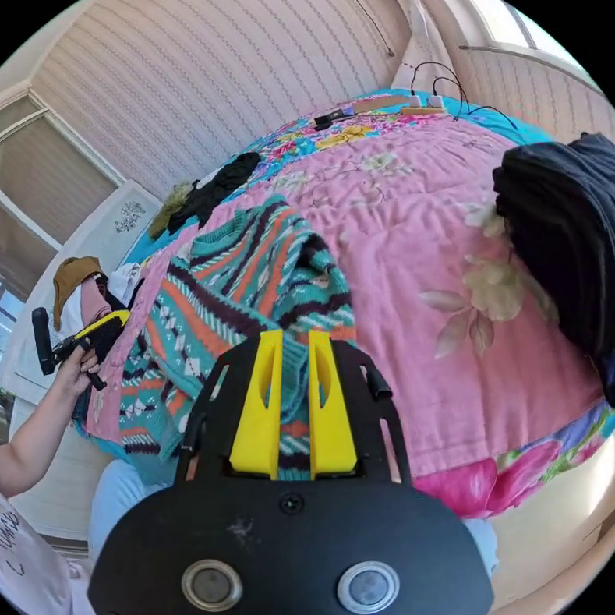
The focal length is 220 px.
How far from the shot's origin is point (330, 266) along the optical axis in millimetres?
257

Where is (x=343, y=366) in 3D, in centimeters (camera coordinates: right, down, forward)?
(1.6, 2.5, 9.1)

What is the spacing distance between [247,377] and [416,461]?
0.160m

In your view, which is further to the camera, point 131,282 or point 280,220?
point 131,282

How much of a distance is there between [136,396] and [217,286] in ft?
0.897

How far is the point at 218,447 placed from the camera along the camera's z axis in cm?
5.6

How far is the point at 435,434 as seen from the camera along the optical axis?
14.4 cm

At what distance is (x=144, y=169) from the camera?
1.241 metres

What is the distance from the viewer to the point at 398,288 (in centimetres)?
22.6

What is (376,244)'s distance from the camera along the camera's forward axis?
10.85 inches

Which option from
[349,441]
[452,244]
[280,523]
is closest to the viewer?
[280,523]

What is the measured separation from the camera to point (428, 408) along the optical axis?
15.7 centimetres

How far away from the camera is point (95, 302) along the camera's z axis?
484mm

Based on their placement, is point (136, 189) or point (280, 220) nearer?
point (280, 220)

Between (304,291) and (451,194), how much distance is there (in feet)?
0.956

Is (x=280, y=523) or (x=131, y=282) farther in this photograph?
(x=131, y=282)

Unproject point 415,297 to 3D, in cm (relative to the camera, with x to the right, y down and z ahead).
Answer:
(11.2, -1.2, 21.4)

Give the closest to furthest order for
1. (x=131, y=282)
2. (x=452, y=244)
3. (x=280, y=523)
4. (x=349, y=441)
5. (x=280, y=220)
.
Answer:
(x=280, y=523), (x=349, y=441), (x=452, y=244), (x=280, y=220), (x=131, y=282)

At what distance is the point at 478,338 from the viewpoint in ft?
0.555

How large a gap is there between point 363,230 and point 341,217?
0.060 m

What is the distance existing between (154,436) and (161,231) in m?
1.137

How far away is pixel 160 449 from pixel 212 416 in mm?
312

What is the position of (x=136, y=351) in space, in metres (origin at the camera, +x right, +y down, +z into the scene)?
(-0.379, 0.089, 0.385)
